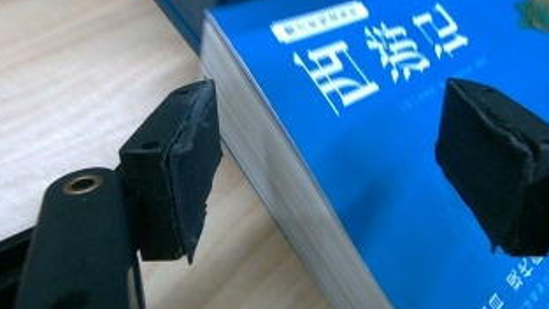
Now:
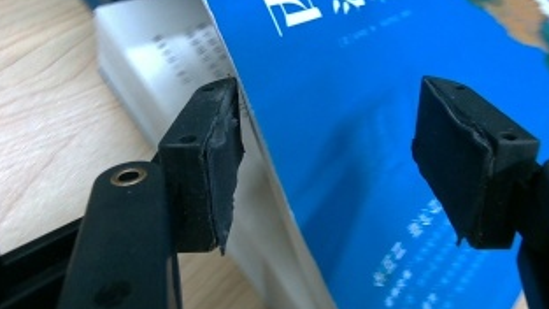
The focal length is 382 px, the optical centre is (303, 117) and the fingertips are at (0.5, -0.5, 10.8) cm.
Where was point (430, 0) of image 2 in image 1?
[508, 43]
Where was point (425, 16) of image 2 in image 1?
[503, 60]
